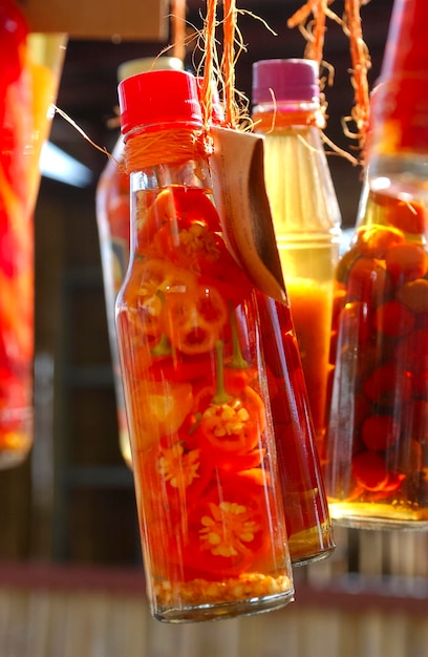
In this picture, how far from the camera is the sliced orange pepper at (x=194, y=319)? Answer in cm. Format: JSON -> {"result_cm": 49.2}
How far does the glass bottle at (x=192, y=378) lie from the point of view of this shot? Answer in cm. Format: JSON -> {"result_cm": 49.2}
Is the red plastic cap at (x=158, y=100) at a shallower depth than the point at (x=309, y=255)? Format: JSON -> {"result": true}
